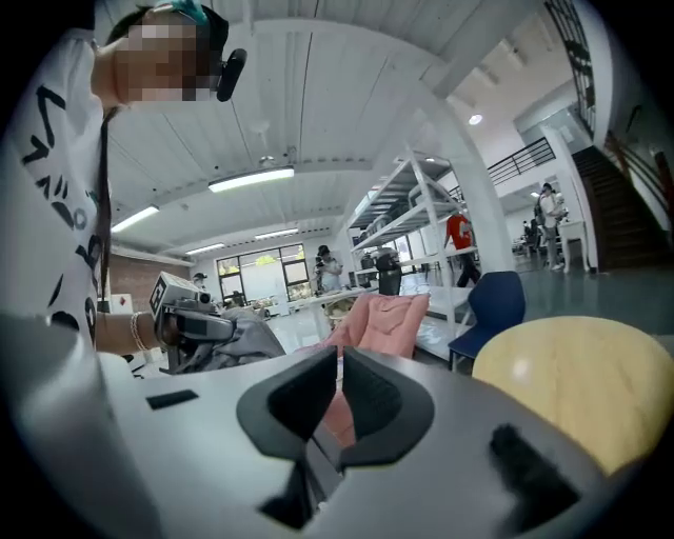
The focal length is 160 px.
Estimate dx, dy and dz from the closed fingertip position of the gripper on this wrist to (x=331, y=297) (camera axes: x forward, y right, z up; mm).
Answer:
(2069, -129, -379)

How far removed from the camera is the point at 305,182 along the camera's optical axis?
2788 millimetres

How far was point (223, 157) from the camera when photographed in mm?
1581

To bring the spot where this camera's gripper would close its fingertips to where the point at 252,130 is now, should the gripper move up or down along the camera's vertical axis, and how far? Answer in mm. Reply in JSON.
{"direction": "up", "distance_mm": 1405}

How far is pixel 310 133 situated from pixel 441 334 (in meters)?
2.88

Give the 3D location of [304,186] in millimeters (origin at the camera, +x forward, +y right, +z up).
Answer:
(2928, -720, 1590)

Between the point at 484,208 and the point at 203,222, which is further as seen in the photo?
the point at 203,222

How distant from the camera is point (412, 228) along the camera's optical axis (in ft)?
6.40

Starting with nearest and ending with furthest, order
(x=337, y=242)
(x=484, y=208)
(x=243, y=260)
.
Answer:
1. (x=484, y=208)
2. (x=243, y=260)
3. (x=337, y=242)

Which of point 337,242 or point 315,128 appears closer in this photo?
point 315,128

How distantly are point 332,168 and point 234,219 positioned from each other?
8.645ft

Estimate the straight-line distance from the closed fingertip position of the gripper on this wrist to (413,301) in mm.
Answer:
756

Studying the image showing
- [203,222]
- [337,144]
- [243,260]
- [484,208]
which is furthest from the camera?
[243,260]

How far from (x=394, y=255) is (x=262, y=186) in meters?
2.57

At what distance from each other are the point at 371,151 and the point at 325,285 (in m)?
2.36

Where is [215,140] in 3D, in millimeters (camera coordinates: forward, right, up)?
(1280, -1490, 1496)

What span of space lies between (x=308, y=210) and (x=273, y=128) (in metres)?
2.56

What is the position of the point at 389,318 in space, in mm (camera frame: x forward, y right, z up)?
(870, 278, -301)

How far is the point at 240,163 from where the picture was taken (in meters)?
1.82

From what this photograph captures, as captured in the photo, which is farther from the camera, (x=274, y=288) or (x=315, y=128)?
(x=274, y=288)

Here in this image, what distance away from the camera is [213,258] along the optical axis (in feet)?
13.35

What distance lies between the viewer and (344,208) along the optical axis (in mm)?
4199

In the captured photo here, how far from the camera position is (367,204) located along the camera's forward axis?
1.96m

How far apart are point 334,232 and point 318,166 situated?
2.80 metres

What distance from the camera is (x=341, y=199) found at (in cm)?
382.8

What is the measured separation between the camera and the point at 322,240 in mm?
5015

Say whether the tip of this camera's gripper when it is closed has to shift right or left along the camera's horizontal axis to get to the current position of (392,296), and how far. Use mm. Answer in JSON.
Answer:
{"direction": "right", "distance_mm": 334}
